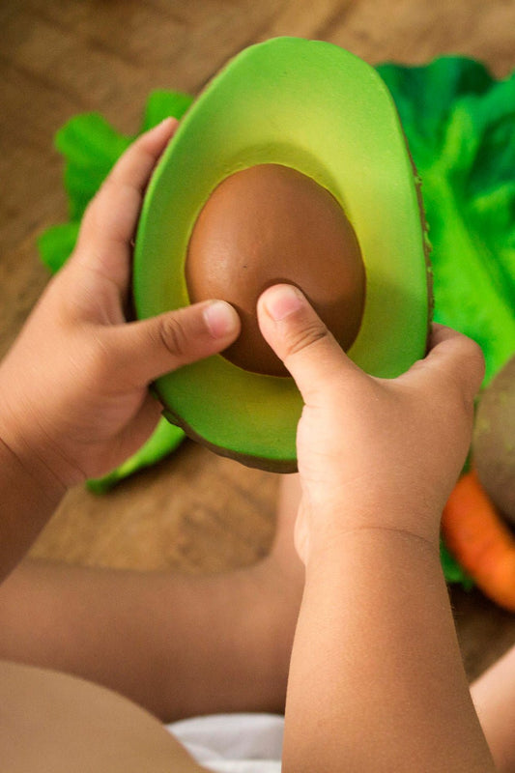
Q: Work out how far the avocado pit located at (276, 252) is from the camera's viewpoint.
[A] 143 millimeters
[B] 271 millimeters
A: B
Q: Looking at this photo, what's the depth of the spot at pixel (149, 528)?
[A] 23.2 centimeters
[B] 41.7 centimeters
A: B
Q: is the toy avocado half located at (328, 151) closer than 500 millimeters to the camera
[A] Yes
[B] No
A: A
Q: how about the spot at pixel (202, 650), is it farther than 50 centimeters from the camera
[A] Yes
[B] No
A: B
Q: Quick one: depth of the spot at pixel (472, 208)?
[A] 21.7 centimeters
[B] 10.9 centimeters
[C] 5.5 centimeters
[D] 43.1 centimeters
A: D
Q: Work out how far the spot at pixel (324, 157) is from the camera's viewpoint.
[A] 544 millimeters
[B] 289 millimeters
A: B
